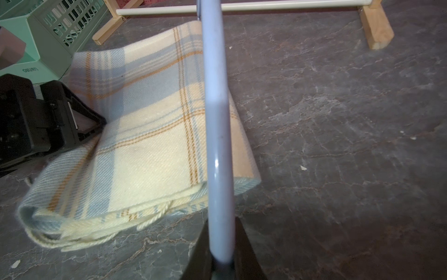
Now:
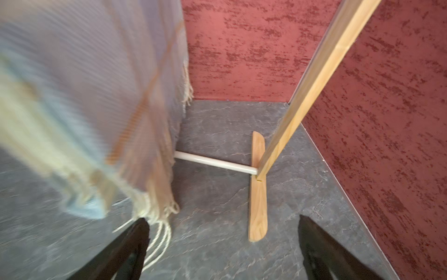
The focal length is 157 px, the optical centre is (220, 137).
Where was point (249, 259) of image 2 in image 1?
[375, 58]
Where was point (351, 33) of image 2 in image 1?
out of view
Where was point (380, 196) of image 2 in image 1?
out of view
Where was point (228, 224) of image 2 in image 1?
[343, 42]
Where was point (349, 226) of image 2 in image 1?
out of view
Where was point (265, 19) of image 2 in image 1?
out of view
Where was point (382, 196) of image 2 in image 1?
out of view
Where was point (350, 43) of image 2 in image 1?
out of view
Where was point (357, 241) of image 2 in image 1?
out of view
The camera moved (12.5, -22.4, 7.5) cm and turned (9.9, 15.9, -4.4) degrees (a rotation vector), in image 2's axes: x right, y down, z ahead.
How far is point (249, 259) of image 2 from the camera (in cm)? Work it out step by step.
Same point in image 1: (375, 58)
Lens distortion: small, but non-square pixels can throw off triangulation
Estimated depth ≈ 24.1 cm
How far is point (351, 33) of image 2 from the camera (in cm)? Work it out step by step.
Same point in image 1: out of view, so can't triangulate
Estimated depth ≈ 12.9 cm
